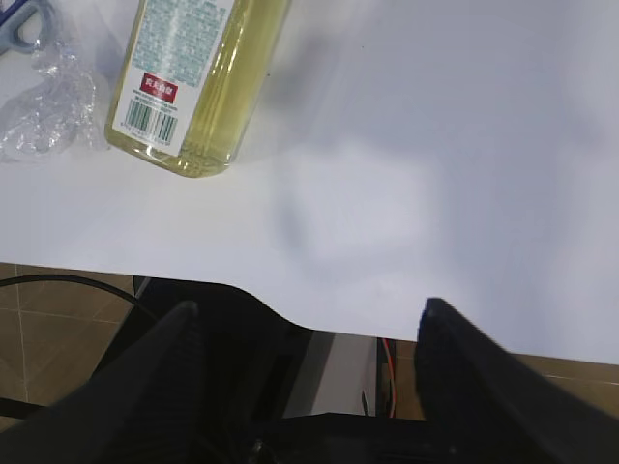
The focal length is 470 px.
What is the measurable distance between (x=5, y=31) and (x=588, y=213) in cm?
36.4

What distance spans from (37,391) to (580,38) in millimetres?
1514

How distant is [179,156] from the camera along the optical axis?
236 millimetres

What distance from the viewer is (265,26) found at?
24.5 cm

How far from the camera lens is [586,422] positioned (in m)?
0.069

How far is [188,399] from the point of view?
0.105 meters

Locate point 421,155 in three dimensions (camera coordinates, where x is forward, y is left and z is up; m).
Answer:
(0.274, -0.063, 0.034)

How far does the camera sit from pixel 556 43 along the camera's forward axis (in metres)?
0.251

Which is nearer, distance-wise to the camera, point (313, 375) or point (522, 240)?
point (522, 240)

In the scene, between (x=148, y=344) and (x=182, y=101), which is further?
(x=182, y=101)

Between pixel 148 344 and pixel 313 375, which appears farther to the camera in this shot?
pixel 313 375

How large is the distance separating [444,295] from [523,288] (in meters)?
0.044

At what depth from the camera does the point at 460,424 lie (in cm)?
9.3

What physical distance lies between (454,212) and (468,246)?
0.073ft

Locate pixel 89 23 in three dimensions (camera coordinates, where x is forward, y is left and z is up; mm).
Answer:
(296, 138, 118)

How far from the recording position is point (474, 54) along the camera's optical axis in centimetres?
25.9

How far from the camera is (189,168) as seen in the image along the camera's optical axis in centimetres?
24.0

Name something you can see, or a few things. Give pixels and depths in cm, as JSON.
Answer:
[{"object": "bottle", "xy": [198, 68], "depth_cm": 22.5}]
